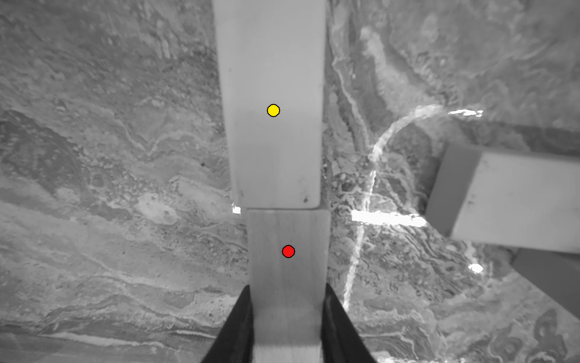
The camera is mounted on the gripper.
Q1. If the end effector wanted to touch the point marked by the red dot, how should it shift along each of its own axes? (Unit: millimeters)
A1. 0 mm right, 33 mm up, 8 mm back

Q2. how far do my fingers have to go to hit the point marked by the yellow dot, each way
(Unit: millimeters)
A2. 4 mm left, 78 mm up, 1 mm back

